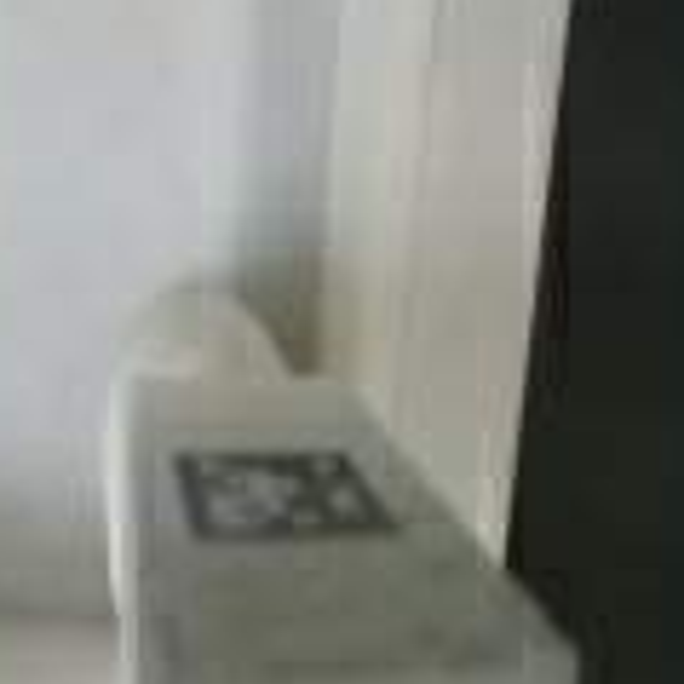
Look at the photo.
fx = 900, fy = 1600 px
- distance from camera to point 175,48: 147 millimeters
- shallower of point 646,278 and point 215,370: Point 215,370
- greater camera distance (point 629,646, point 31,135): Point 629,646
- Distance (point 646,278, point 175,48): 95 millimeters
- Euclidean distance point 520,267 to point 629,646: 75 millimeters
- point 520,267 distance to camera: 140 millimeters
